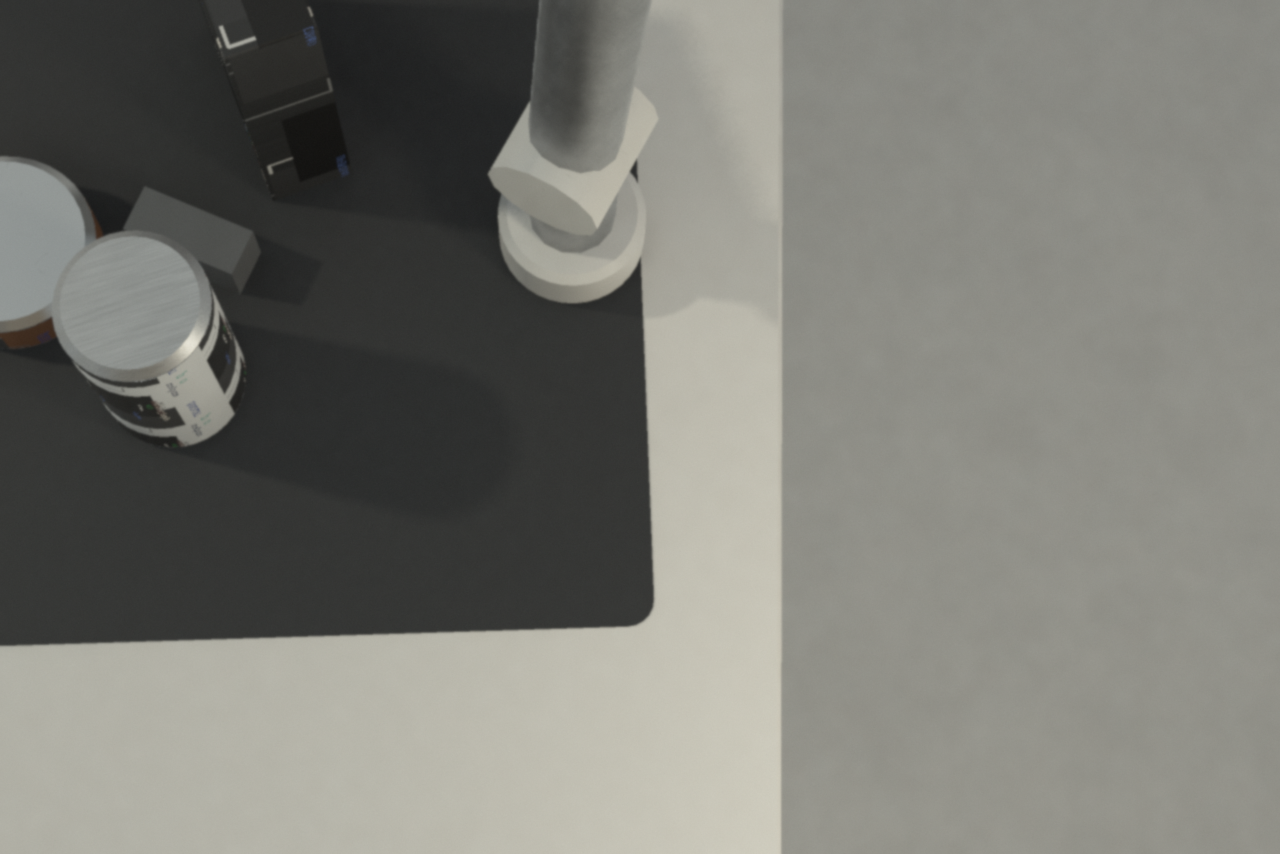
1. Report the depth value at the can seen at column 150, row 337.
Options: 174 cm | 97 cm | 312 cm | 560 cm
97 cm
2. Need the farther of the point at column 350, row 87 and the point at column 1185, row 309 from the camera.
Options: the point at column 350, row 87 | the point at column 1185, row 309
the point at column 1185, row 309
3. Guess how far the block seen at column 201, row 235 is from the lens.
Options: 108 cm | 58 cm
108 cm
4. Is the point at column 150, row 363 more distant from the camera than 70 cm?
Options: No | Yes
Yes
